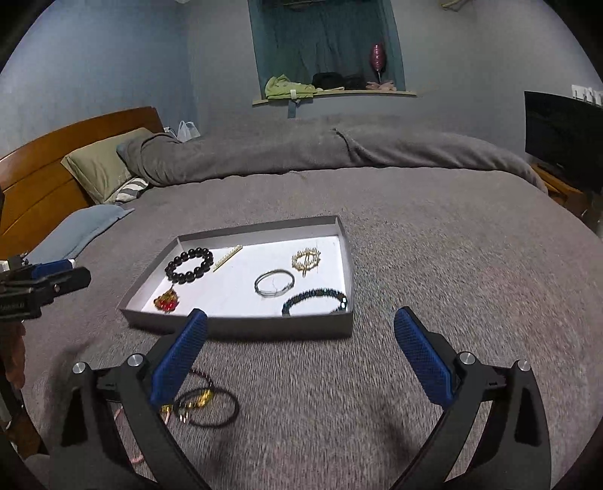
i need the depth for pixel [339, 119]
In m, please. -> Pixel [339, 119] has a depth from the camera of 1.121 m.
Let me know the depth of pixel [308, 282]. In m, please. -> Looking through the camera, pixel [308, 282] is about 0.283 m away.
Range to pixel [182, 243] (m)? -> Pixel [182, 243] is at a depth of 0.396 m.
Give me the range from the camera to pixel [235, 185]. In m, please. -> The photo places pixel [235, 185] at a depth of 0.710 m.
From where the camera stands, is pixel [150, 281] or pixel [144, 198] closer? -> In this photo, of pixel [150, 281] and pixel [144, 198], the one closer to the camera is pixel [150, 281].
What's the z-distance of pixel [445, 297] from the camera (m)? -> Pixel [445, 297] lies at roughly 0.215 m from the camera.
What is the true 3D distance from pixel [235, 185] to pixel [182, 243] (m)? -> A straight line from pixel [235, 185] to pixel [182, 243] would be 0.368 m long.
